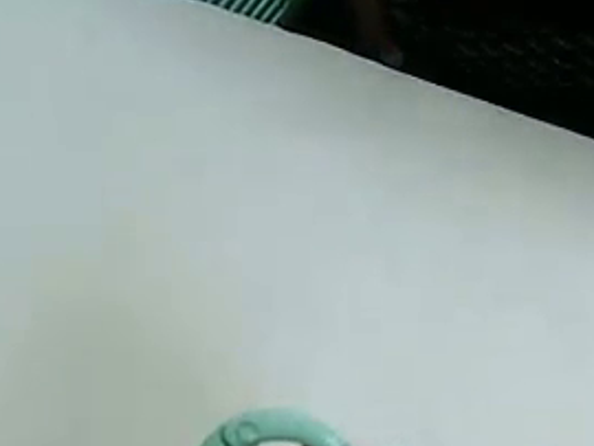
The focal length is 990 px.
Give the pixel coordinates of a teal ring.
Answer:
(256, 438)

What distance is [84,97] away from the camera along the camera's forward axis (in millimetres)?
445

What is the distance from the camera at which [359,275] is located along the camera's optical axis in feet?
1.260

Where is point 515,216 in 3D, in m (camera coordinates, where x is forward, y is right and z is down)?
(0.391, 0.087, -0.003)

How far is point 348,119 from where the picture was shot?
42.6cm

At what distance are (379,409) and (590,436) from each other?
7.6cm

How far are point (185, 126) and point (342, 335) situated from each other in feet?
0.395

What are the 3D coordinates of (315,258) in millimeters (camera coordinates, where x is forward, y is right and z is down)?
(391, 7, 14)

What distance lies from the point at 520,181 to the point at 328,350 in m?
0.107

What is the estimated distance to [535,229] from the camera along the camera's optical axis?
15.23 inches

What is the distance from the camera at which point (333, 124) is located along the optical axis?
42.5 cm

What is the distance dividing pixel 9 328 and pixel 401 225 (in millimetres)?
154

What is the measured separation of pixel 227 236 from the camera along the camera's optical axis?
400 millimetres

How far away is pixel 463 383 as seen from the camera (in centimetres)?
35.3

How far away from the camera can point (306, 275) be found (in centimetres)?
38.7
